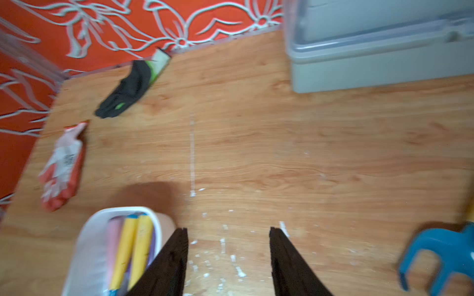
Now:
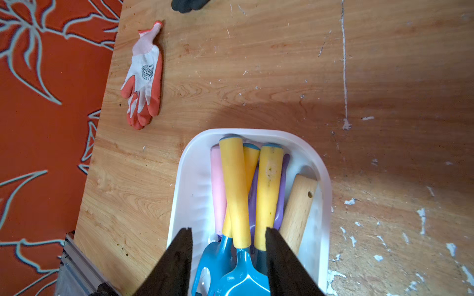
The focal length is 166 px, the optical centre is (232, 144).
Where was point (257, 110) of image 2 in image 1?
[148, 188]
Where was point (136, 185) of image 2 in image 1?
[41, 267]
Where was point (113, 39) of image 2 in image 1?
[40, 127]
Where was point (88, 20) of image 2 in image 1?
[14, 115]
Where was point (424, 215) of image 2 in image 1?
[224, 241]
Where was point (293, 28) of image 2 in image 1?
[169, 136]
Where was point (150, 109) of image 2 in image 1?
[67, 192]
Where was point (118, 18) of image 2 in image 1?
[48, 109]
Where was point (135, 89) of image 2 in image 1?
[54, 175]
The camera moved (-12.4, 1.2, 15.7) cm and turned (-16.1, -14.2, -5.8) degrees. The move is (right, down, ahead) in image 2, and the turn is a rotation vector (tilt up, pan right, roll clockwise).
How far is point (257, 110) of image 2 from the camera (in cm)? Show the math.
In image 1: (148, 188)
Lens distortion: small
With the camera's turn undone = (148, 188) rotated by (16.1, 14.2, 5.8) degrees = (195, 133)
Disparity in x = 195 - 257 = -62 px
Pixels from centre = 195 - 232 = -37 px
Depth = (focal length * move right - pixels from centre * move ahead) / disparity = (166 * (-12.4) - (-37) * 15.7) / (-62) = (-2058.4 - (-580.9)) / (-62) = -1477.5 / (-62) = 23.8 cm
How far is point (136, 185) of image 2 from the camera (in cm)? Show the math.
In image 1: (41, 267)
Lens distortion: small, but non-square pixels can throw off triangulation
Estimated depth ~ 34.2 cm
